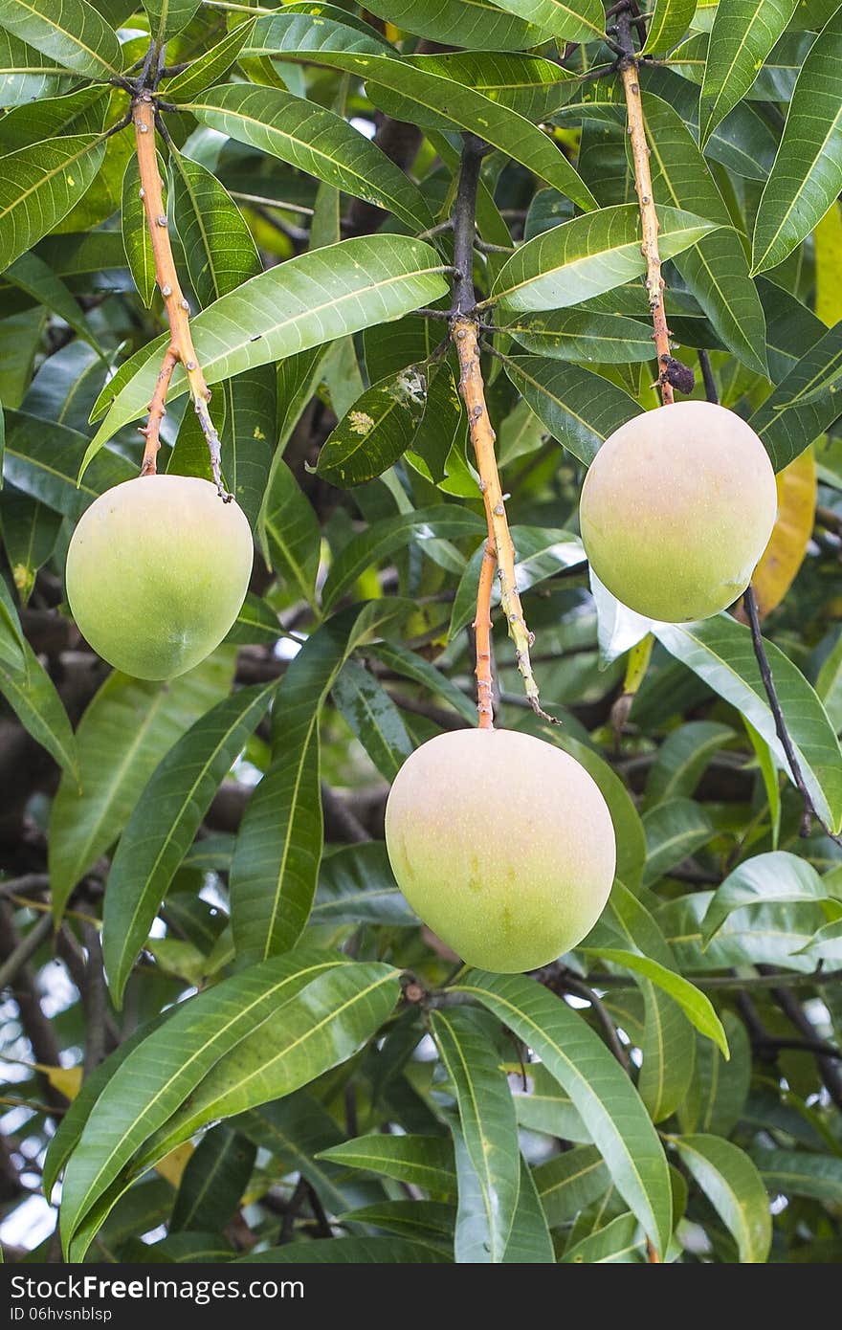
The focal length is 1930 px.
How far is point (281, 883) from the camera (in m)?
1.179
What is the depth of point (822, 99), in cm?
91.2
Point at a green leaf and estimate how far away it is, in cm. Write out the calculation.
Position in the image: (286, 316)
Edge pixels: (95, 409), (432, 252)
Span in pixels = √((432 − 95)² + (409 − 252)²) = 372 px
True span ≈ 16.0 cm
Distance from the camera = focal length × true span ÷ span in pixels = 1930 × 16.0 ÷ 372 = 83.0 cm
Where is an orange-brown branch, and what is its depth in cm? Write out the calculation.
Position in the image: (491, 498)
Edge pixels: (459, 318), (539, 713)
Span in pixels = √((539 − 459)² + (713 − 318)²) = 403 px
True span ≈ 15.8 cm
Distance from the camera = focal length × true span ÷ span in pixels = 1930 × 15.8 ÷ 403 = 75.7 cm
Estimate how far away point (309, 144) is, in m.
0.918
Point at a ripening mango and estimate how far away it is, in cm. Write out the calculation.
Position in the image: (500, 846)
Edge pixels: (432, 740), (566, 950)
Span in pixels = √((566 − 432)² + (950 − 740)²) = 249 px
True span ≈ 9.6 cm
Distance from the camera = focal length × true span ÷ span in pixels = 1930 × 9.6 ÷ 249 = 74.4 cm
